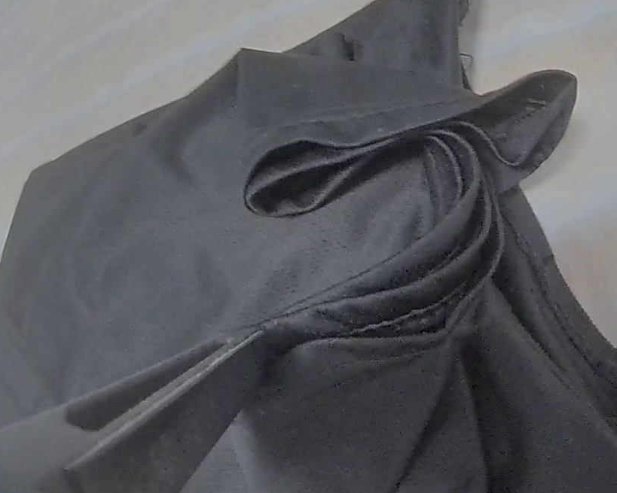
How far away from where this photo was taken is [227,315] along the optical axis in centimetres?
13.1

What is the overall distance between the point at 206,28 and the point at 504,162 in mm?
197

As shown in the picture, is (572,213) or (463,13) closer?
(572,213)

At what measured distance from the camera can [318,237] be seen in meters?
0.121

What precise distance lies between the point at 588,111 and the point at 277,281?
12.1 cm

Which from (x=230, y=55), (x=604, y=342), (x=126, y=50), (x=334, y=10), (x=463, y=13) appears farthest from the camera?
(x=126, y=50)

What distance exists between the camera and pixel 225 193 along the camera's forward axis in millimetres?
143

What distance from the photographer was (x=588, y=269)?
10.0 cm

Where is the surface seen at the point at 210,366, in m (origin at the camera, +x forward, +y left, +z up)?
(0.089, 0.022, -0.026)

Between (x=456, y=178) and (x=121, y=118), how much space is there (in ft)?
0.677

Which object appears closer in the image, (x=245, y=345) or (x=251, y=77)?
(x=245, y=345)

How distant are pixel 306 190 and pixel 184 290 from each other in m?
0.057

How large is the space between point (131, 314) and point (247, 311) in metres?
0.054

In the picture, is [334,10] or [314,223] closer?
[314,223]

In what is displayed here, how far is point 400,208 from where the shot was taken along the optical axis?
0.363ft

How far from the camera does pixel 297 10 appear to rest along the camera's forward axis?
0.185 metres

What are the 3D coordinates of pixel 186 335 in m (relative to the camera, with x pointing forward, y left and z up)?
(0.138, 0.041, -0.030)

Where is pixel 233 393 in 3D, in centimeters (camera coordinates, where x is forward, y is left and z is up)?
(9.8, 1.9, -3.5)

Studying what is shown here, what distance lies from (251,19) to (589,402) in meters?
0.229

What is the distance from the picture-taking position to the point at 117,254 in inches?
6.33

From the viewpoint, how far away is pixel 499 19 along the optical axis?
13.0cm

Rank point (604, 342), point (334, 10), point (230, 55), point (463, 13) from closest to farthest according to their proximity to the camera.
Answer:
point (604, 342) → point (463, 13) → point (334, 10) → point (230, 55)

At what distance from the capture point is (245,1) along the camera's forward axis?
208 mm
